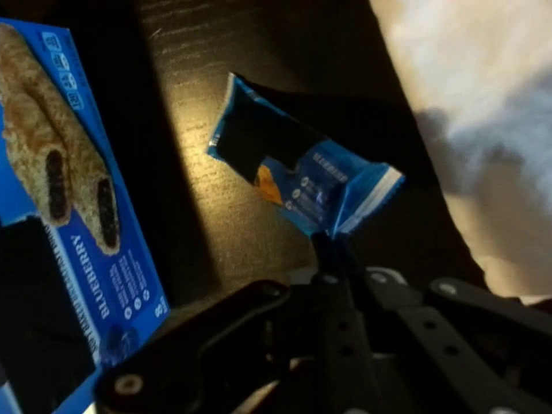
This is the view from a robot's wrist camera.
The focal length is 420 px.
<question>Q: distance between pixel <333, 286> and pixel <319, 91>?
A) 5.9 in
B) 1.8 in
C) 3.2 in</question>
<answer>A)</answer>
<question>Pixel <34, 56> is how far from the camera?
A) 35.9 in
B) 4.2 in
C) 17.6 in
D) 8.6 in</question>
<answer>D)</answer>
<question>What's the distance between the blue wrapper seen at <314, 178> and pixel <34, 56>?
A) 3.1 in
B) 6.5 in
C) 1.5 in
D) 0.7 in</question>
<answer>B)</answer>
